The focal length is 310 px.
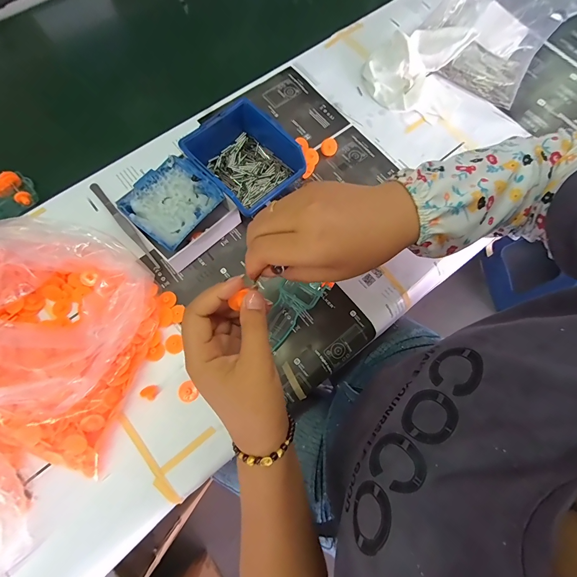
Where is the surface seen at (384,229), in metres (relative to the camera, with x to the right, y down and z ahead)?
(0.069, -0.042, 0.221)

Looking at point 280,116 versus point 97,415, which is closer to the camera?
point 97,415

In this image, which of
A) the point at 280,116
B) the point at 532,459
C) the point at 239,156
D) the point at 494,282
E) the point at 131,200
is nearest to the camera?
the point at 532,459

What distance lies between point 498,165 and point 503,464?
229 mm

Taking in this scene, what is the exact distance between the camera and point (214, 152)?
43.6 cm

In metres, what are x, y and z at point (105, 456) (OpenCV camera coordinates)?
(-0.194, 0.177, 0.323)

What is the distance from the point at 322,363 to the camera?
1.194 feet

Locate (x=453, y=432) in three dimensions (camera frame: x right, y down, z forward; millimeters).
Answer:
(108, 94, 200)

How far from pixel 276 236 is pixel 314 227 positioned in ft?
0.10

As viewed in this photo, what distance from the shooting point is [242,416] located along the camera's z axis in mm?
224

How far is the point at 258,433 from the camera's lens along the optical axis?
8.90 inches

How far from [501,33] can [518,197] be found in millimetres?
460

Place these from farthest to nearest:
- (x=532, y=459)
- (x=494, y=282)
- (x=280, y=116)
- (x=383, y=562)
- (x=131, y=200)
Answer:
(x=494, y=282) → (x=280, y=116) → (x=131, y=200) → (x=383, y=562) → (x=532, y=459)

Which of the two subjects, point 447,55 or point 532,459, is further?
point 447,55

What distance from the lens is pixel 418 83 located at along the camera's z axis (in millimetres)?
470

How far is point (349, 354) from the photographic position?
0.38 m

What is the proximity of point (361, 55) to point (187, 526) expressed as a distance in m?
1.22

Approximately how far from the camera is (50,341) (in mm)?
327

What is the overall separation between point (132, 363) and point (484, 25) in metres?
0.74

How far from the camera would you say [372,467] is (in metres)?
0.22

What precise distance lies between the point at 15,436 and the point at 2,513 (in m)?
0.07

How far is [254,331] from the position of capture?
226 millimetres

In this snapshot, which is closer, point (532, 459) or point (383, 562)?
point (532, 459)
